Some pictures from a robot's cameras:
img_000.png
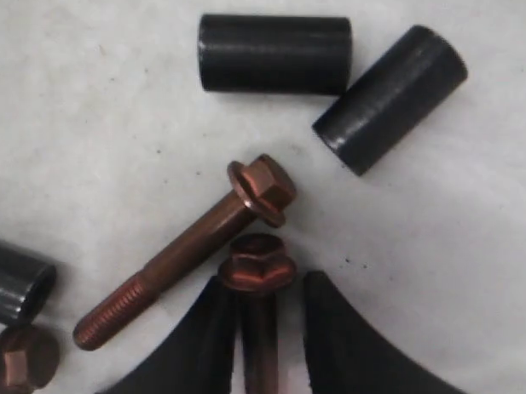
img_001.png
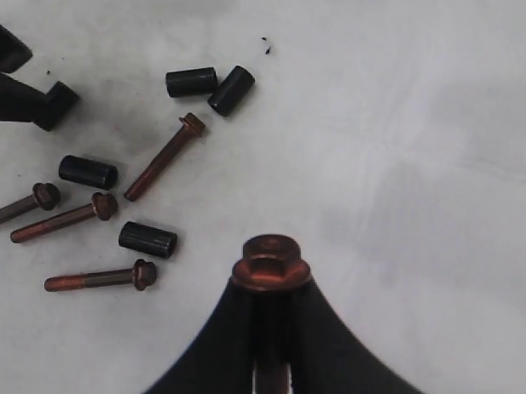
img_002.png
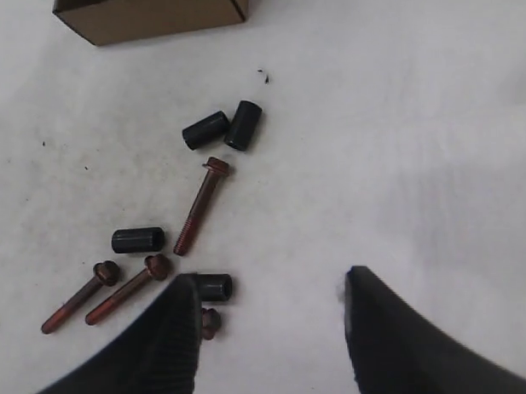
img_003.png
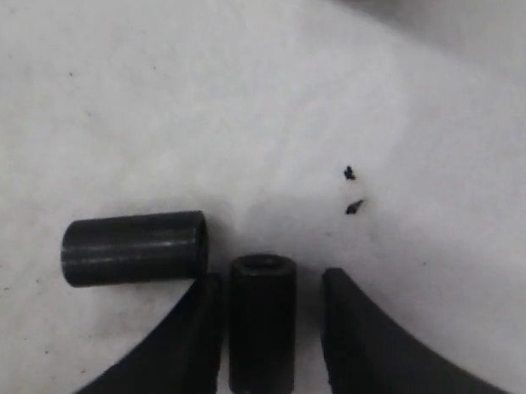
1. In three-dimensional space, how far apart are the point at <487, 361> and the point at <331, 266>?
I get 5 cm.
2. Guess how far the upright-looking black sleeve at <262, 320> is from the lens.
That's 11 cm.
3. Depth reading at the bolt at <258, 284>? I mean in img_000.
The depth is 10 cm.
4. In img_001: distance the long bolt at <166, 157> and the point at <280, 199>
Roughly 8 cm.
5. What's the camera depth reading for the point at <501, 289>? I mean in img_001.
27 cm or so.
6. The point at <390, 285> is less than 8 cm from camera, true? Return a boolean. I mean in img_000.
false
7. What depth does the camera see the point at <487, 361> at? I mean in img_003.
I'd say 12 cm.
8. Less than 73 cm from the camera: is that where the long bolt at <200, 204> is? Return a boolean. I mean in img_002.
true
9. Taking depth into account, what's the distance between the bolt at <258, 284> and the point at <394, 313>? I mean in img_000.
5 cm or so.
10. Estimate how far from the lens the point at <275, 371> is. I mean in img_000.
Its depth is about 12 cm.
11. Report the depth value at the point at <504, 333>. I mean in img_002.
Roughly 23 cm from the viewpoint.
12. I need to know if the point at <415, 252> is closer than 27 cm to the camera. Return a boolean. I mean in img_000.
true
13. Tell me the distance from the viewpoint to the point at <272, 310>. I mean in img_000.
Somewhere near 11 cm.
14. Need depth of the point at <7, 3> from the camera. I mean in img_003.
It's about 11 cm away.
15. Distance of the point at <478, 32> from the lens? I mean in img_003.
That's 11 cm.
